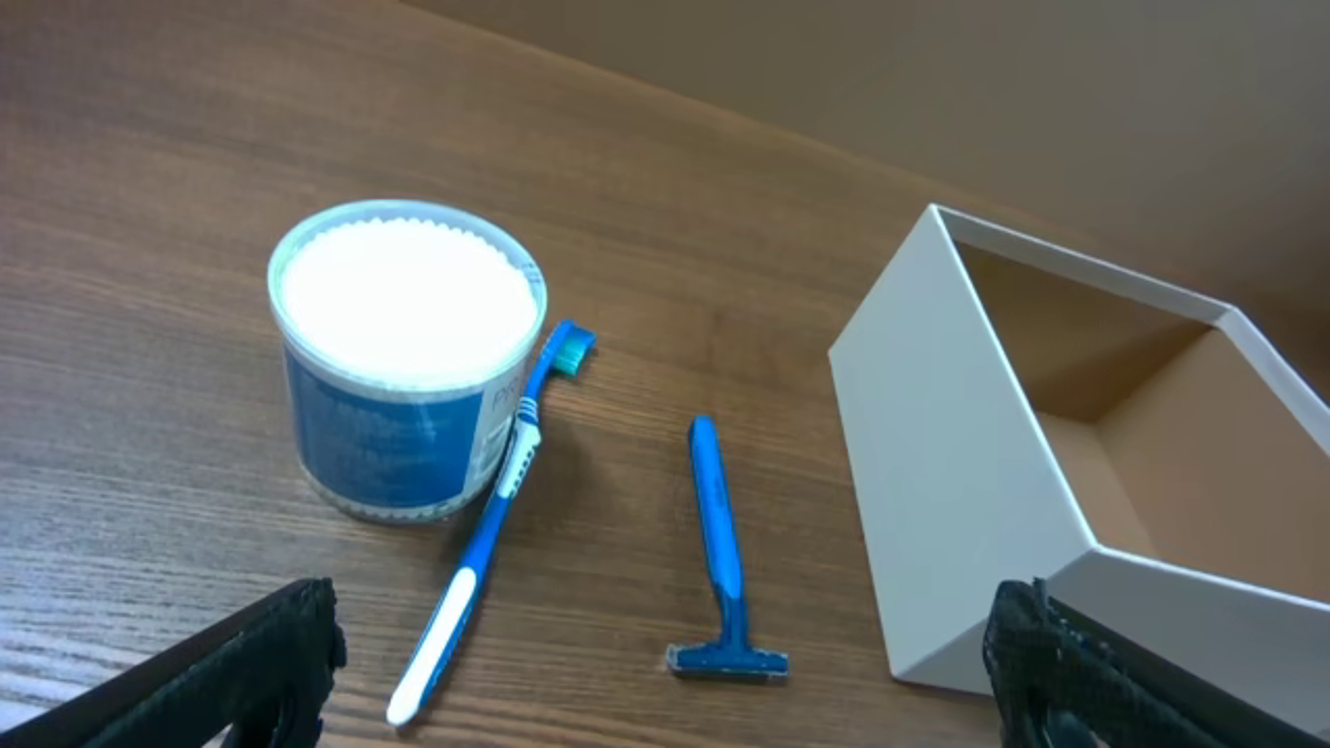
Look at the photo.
Query: For a two-finger grasp, how wide is the container at pixel column 400, row 443? Answer in a sentence.
Result: Measured across, the container at pixel column 400, row 443 comes to 6.6 cm.
Query: ok so the container at pixel column 400, row 443 and the blue razor at pixel column 722, row 657, which one is further away from the camera in this shot
Answer in a sentence.
Result: Given the container at pixel column 400, row 443 and the blue razor at pixel column 722, row 657, the farther one from the lens is the blue razor.
Query: Let me know the length of the container at pixel column 400, row 443. Answer in a sentence.
Result: Along its longest axis, the container at pixel column 400, row 443 measures 10.7 cm.
Query: The blue razor at pixel column 722, row 657 to the container at pixel column 400, row 443, how far? Answer in a sentence.
Result: The distance separating the blue razor at pixel column 722, row 657 and the container at pixel column 400, row 443 is roughly 12.9 cm.
